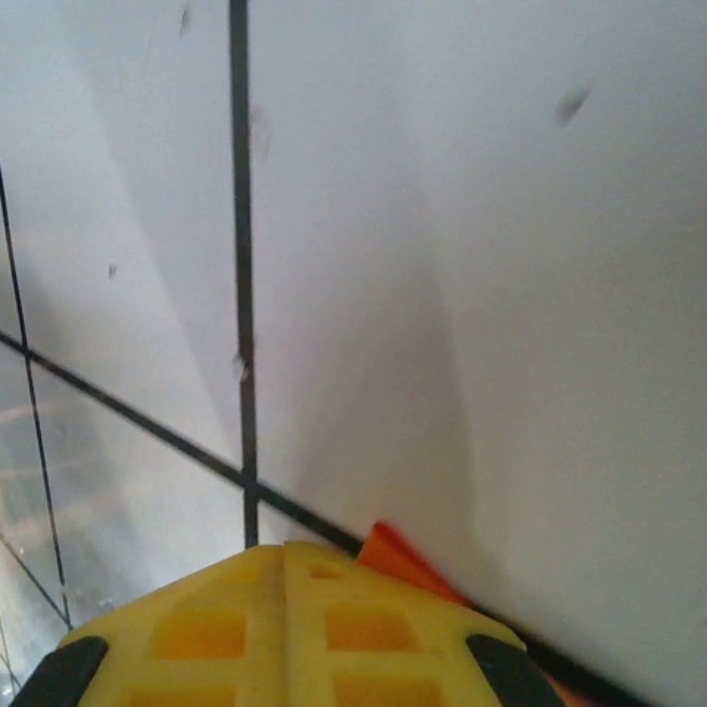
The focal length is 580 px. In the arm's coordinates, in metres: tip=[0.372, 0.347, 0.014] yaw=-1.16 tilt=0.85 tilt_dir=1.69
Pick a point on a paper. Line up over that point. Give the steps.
Paper: at (396, 557)
Going straight down, the gripper lands at: (296, 567)
Gap right in the picture ≈ 0.020 m
Gap up in the picture ≈ 0.012 m
Picture right, in the arm's axes = (cos(yaw), sin(yaw)) = (cos(-1.16), sin(-1.16)) = (0.399, -0.917)
Picture up, in the arm's axes = (-sin(yaw), cos(yaw)) = (0.917, 0.399)
Move = gap right × picture right + gap up × picture up = 0.020 × (0.399, -0.917) + 0.012 × (0.917, 0.399) = (0.019, -0.014) m
Goal = tip + move = (0.372, 0.347) + (0.019, -0.014) = (0.391, 0.333) m
Length of the move = √(0.019² + (-0.014)²) = 0.024 m
Already lined up (within 0.02 m)? 0.024 ≥ 0.02, so no
